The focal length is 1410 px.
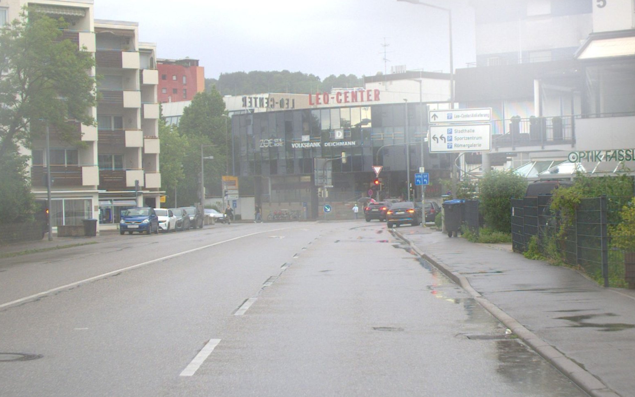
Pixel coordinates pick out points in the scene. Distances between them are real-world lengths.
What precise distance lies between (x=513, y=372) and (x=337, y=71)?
12.3m

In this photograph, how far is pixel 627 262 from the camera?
22885 mm

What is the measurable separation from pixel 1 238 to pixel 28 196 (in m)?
4.99

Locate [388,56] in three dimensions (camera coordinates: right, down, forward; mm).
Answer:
(2519, -5032, 50241)

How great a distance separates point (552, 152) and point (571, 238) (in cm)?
3707

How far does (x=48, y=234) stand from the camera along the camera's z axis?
58889 mm

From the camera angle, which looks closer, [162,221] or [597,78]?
[597,78]

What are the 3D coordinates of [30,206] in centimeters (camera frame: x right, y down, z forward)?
(-1151, 31, 5649)

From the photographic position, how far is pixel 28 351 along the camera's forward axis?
13408 mm

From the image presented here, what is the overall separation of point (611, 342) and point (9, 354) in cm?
571

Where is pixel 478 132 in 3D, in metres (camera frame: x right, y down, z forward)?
(5.70, -2.31, 50.01)

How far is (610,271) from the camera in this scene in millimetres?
21624

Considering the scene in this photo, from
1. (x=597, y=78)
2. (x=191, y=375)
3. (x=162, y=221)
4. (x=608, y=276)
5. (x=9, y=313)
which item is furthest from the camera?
(x=162, y=221)

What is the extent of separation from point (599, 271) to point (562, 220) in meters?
4.30

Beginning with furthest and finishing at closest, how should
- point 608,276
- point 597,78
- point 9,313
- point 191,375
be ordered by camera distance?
point 597,78, point 608,276, point 9,313, point 191,375

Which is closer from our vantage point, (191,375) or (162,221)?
(191,375)

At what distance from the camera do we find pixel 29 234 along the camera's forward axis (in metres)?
55.5

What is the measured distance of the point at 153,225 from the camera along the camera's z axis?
77.8 m

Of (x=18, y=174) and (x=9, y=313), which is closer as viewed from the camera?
(x=9, y=313)

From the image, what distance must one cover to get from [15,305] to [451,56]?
3327 centimetres

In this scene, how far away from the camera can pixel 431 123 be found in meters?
50.7

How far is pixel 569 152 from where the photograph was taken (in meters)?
61.4

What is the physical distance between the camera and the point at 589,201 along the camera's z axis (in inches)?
934
